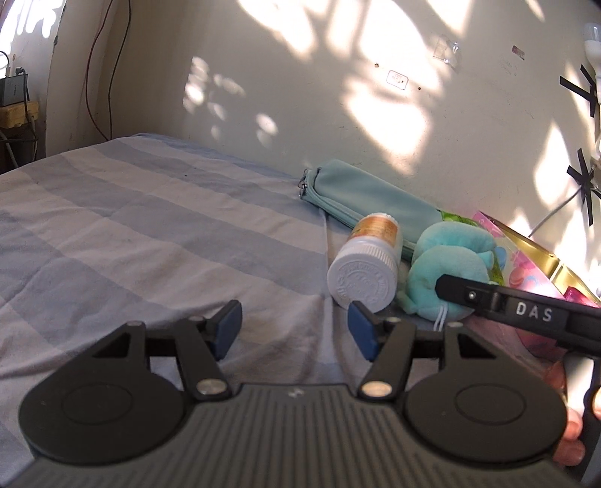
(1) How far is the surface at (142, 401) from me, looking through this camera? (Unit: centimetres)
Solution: The surface at (142, 401) sits about 5.1 centimetres away.
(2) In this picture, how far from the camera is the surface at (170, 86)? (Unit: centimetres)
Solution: I'd say 42.3 centimetres.
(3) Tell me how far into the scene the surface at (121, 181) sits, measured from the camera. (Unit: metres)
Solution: Its depth is about 0.268 metres.
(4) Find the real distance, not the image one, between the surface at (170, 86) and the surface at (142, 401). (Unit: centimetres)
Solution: Straight line: 52.9 centimetres.
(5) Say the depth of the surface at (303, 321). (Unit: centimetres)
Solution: 17.5 centimetres from the camera.
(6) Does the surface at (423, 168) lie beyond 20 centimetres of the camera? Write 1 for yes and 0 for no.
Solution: 1
